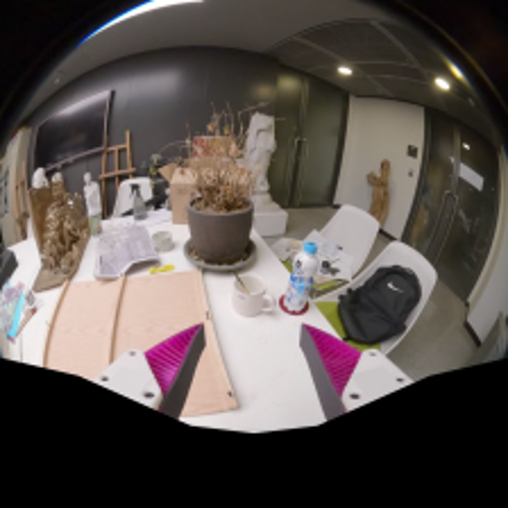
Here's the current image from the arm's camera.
### In the real world, how wide is the white cup located at (255, 302)? Measure in cm.
I'd put it at 9.2 cm.

### If you measured from the camera, would the white cup located at (255, 302) or the black backpack be closer?
The white cup.

